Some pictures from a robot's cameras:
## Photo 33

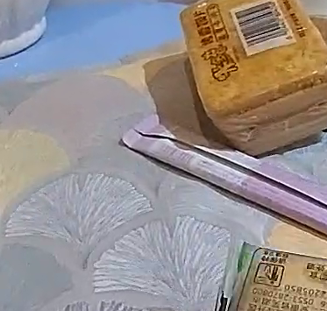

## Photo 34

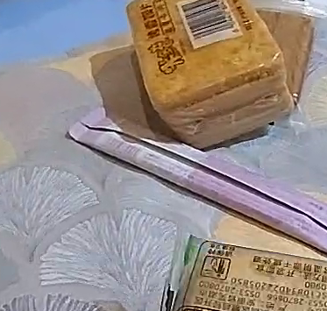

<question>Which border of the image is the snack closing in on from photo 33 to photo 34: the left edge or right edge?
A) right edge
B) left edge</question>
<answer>B</answer>
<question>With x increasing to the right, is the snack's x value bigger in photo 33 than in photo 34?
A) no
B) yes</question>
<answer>B</answer>
